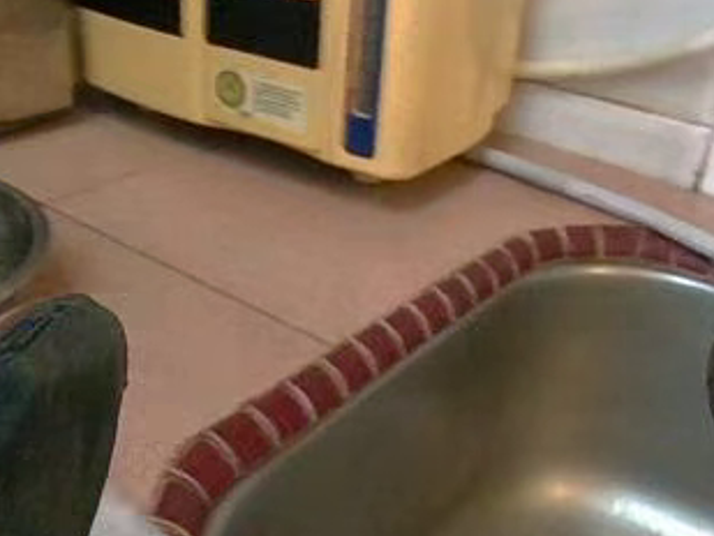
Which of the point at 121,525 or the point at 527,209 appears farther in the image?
the point at 527,209

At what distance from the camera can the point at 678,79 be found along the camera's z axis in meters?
0.503

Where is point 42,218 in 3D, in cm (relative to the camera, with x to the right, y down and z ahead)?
(-12.1, -1.9, 35.2)

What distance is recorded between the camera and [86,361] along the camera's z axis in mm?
88

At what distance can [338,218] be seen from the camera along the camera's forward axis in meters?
0.446

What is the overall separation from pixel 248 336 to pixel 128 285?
0.197 feet

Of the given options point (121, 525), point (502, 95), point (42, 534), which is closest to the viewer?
point (42, 534)

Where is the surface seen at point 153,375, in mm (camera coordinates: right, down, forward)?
(-72, 38, 324)

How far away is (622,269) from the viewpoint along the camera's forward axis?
449 mm

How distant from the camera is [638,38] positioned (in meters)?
0.507

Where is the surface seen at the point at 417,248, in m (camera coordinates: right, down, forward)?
(0.027, -0.009, 0.429)

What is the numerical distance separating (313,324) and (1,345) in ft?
0.934

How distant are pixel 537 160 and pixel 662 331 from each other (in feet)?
0.430

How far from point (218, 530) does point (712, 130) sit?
1.167 ft

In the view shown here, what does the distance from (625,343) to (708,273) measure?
51mm

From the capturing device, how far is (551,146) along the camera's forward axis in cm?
55.1

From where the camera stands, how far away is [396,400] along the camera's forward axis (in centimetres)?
36.5

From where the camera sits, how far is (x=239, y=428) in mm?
302

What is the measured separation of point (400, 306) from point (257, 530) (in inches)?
4.56

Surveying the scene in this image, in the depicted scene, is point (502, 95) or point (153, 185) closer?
point (153, 185)

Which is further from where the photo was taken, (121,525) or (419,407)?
(419,407)

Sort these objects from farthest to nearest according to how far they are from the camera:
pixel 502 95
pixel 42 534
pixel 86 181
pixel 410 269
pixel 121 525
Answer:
1. pixel 502 95
2. pixel 86 181
3. pixel 410 269
4. pixel 121 525
5. pixel 42 534

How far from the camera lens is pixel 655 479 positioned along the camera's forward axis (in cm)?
47.5
